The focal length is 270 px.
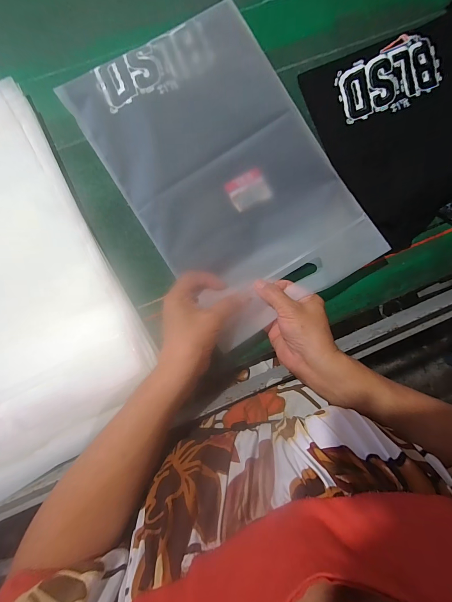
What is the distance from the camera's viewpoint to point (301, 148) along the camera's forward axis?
1.076ft

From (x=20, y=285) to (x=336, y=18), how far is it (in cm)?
52.9

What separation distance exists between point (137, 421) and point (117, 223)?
0.754 feet

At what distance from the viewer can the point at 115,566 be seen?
0.227 m

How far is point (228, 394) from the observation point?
14.04 inches

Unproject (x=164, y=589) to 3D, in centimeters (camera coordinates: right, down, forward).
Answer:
(-3.9, 18.5, 17.5)

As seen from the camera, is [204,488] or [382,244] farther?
[382,244]

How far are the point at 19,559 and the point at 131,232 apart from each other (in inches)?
12.80

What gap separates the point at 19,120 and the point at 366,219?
0.428 meters

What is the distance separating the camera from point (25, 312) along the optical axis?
318mm

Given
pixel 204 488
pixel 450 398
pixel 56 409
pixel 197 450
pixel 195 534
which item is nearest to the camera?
pixel 195 534

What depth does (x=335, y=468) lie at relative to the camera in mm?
220

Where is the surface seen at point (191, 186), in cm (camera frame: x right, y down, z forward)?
(-4.1, -13.7, 32.7)

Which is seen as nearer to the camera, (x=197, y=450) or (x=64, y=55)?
(x=197, y=450)

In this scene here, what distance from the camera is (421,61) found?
36.2 centimetres

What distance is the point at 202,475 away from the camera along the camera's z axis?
24.2cm

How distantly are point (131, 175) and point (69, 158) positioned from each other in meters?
0.080

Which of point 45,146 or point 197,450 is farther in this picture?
point 45,146

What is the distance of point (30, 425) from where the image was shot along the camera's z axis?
307 millimetres

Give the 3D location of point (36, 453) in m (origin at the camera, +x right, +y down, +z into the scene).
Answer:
(-0.223, 0.180, 0.322)

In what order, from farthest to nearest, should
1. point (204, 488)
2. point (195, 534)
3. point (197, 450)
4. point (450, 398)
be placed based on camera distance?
point (450, 398) > point (197, 450) > point (204, 488) > point (195, 534)

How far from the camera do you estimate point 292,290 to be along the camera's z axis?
1.083 feet

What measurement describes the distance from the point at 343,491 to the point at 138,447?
0.177m
